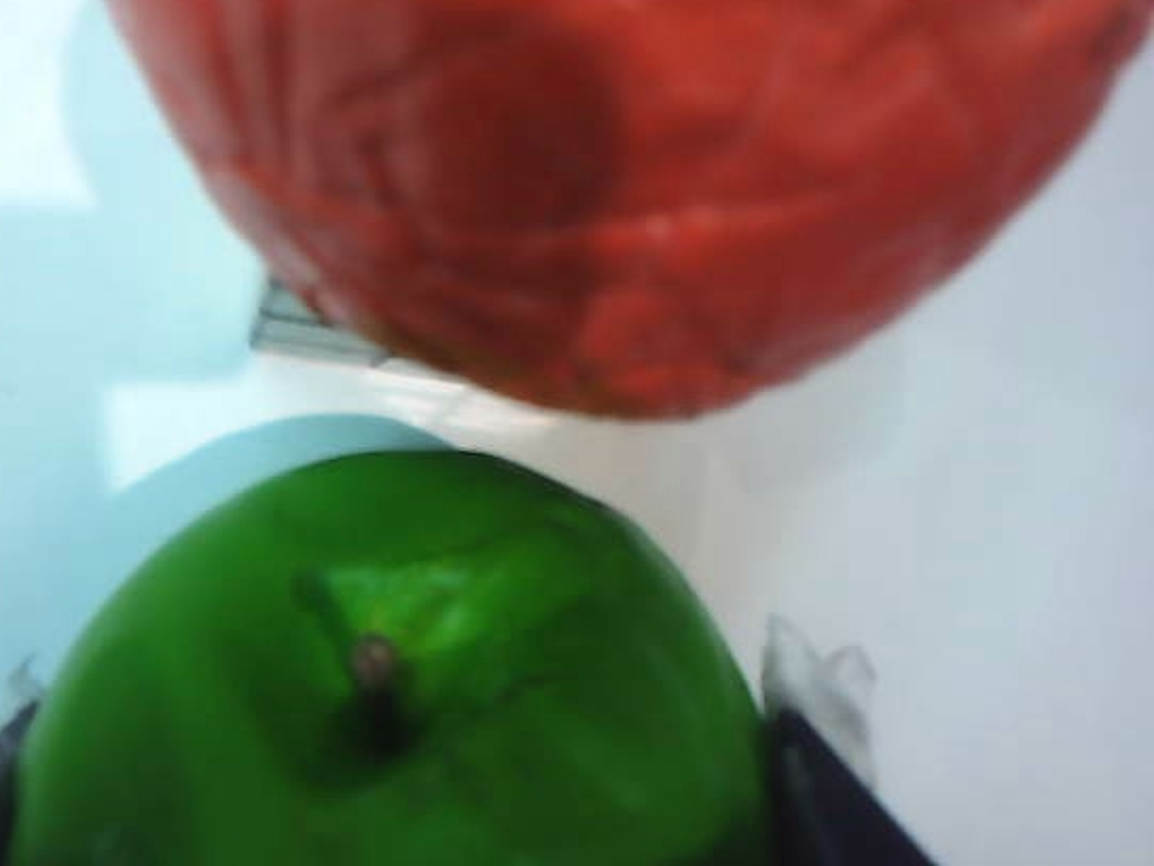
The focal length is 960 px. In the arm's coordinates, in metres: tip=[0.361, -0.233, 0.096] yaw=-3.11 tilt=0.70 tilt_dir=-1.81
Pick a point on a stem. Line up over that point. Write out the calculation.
Stem: pixel (371, 659)
Where the gripper would land: (400, 745)
Gap right in the picture: about -0.004 m
Gap up in the picture: about 0.009 m
Picture right, in the arm's axes = (cos(yaw), sin(yaw)) = (cos(-3.11), sin(-3.11)) = (-1.000, -0.032)
Picture up, in the arm's axes = (-sin(yaw), cos(yaw)) = (0.032, -1.000)
Move = gap right * picture right + gap up * picture up = -0.004 * (-1.000, -0.032) + 0.009 * (0.032, -1.000) = (0.004, -0.009) m
New position = tip + move = (0.361, -0.233) + (0.004, -0.009) = (0.365, -0.242) m
Length of the move = sqrt(0.004^2 + (-0.009)^2) = 0.010 m
Lined up before moving (within 0.02 m)? 0.010 < 0.02, so yes
